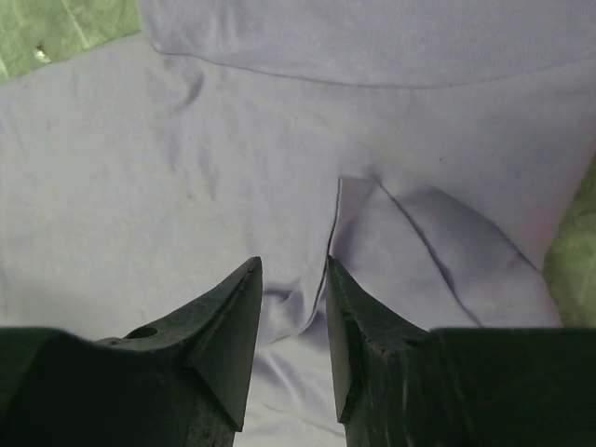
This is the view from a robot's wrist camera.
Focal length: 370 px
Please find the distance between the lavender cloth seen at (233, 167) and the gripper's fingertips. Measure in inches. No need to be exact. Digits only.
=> 4
